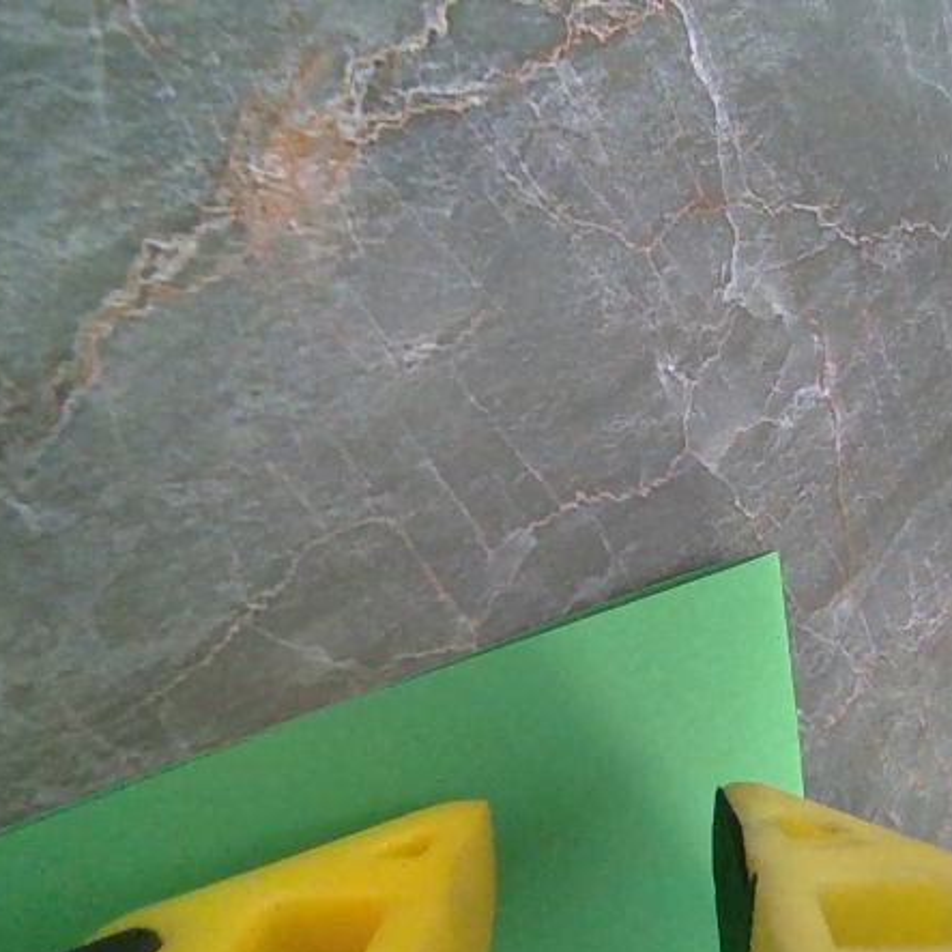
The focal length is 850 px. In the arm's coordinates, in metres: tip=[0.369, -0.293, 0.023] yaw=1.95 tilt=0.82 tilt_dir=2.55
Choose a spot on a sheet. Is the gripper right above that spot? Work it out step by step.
Sheet: at (589, 712)
Spot straight below the gripper: (558, 808)
Error right in the image ≈ 0.005 m
Error up in the image ≈ 0.010 m
Image right, in the arm's axes = (cos(yaw), sin(yaw)) = (cos(1.95), sin(1.95)) = (-0.370, 0.929)
Image up, in the arm's axes = (-sin(yaw), cos(yaw)) = (-0.929, -0.370)
Move = error right × image right + error up × image up = 0.005 × (-0.370, 0.929) + 0.010 × (-0.929, -0.370) = (-0.011, 0.001) m
Goal = tip + move = (0.369, -0.293) + (-0.011, 0.001) = (0.358, -0.292) m
Length of the move = √((-0.011)² + 0.001²) = 0.011 m
Lined up (within 0.02 m)? 0.011 < 0.02, so yes
